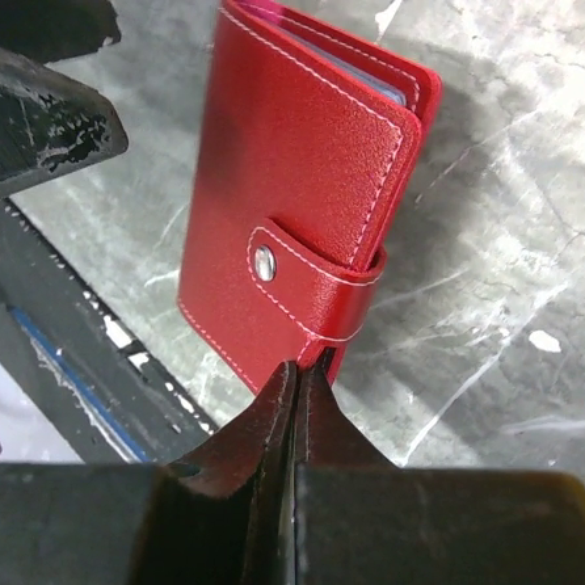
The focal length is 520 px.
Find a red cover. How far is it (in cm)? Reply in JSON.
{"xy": [308, 154], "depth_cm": 11.9}
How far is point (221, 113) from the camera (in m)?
0.14
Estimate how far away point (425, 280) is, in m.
0.15
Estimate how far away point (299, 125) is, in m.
0.12
